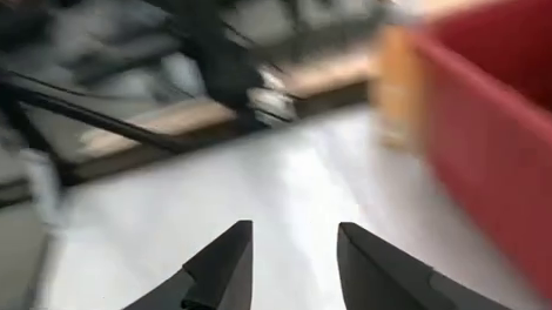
Q1. how far away is point (159, 128) from the camera in this shot
A1. 69.8 cm

Q2. Please identify which of point (421, 206) and point (518, 153) is nearest the camera.
A2. point (518, 153)

Q3. Which is the more distant of point (356, 202) and point (96, 202)?
A3. point (96, 202)

Q4. Please determine how far apart point (29, 153) and point (36, 250) are.
A4. 16.7 cm

Q5. Give the depth of point (29, 153) relative to the camera.
A5. 62.1 cm

Q6. Depth to point (36, 250), please.
A6. 57.1 cm

